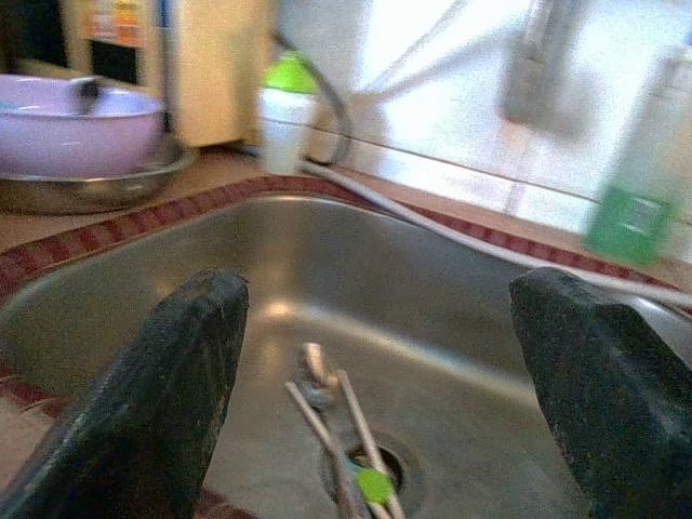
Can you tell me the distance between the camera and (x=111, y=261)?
28.1 cm

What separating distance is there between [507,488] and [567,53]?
382mm

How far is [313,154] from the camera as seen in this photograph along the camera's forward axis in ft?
1.67

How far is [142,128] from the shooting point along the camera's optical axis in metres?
0.30

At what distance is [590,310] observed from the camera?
0.07m

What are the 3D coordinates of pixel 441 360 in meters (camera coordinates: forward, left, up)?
(0.436, -0.096, -0.108)

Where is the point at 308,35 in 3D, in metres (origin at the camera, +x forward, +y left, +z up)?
(0.484, 0.042, 0.244)

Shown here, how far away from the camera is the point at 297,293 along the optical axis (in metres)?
0.46

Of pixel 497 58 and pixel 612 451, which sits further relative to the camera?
pixel 497 58

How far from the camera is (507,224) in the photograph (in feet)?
1.42

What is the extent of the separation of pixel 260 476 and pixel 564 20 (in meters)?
0.46

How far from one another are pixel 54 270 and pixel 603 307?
271 millimetres

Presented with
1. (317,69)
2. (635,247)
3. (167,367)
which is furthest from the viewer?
(317,69)

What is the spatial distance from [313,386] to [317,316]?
86 mm

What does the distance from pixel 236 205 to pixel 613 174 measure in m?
0.34

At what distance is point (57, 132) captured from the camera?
10.29 inches

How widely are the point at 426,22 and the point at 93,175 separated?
342mm

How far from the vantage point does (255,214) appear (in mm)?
414

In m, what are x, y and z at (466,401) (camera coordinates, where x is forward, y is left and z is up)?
(0.414, -0.115, -0.142)

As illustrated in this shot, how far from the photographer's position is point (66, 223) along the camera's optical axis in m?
0.28

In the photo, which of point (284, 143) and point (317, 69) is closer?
point (284, 143)

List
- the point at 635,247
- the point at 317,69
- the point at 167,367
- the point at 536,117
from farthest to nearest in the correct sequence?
the point at 317,69, the point at 536,117, the point at 635,247, the point at 167,367

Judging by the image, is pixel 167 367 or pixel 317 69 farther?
pixel 317 69
